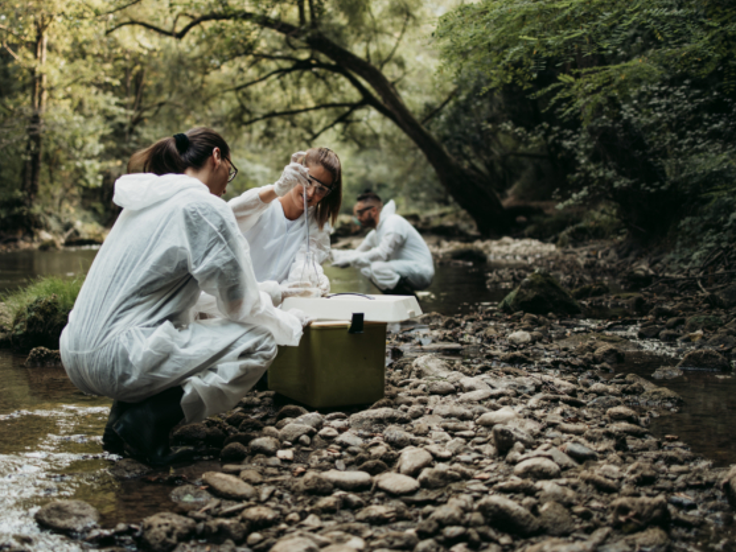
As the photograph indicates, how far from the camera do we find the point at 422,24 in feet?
57.5

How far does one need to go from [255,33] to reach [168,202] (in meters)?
13.1

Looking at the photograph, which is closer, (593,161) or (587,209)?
(593,161)

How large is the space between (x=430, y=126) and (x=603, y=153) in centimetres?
1084

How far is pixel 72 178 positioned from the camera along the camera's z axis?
86.0ft

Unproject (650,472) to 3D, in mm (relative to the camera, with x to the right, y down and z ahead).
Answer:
(1028, 717, 2666)

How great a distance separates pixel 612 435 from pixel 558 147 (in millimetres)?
15784

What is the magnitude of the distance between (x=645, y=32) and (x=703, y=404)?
6990 mm

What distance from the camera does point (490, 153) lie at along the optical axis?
72.3 ft

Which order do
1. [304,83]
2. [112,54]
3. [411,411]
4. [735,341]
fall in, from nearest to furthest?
1. [411,411]
2. [735,341]
3. [304,83]
4. [112,54]

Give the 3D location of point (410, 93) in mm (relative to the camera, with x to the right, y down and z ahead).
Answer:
(1260, -5551, 21321)

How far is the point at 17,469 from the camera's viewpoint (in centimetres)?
267

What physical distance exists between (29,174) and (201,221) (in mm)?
23084

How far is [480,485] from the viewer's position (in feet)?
8.42

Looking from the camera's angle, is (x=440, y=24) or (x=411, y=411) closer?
(x=411, y=411)

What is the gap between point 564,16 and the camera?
18.6ft

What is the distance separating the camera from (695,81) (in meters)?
11.8

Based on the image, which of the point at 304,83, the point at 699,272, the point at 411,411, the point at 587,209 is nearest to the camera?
the point at 411,411

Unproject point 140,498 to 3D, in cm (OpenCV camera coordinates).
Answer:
(-82, 80, 247)

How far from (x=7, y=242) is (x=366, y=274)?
17.4m

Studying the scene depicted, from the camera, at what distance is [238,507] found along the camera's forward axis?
2368 millimetres

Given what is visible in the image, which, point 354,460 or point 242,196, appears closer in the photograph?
point 354,460

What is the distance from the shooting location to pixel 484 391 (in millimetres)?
3797
